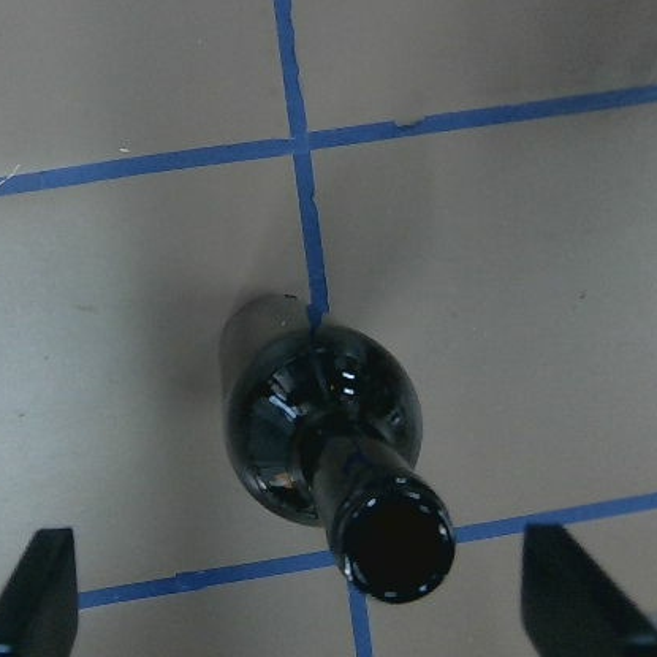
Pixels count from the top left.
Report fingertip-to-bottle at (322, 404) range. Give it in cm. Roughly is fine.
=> about 8 cm
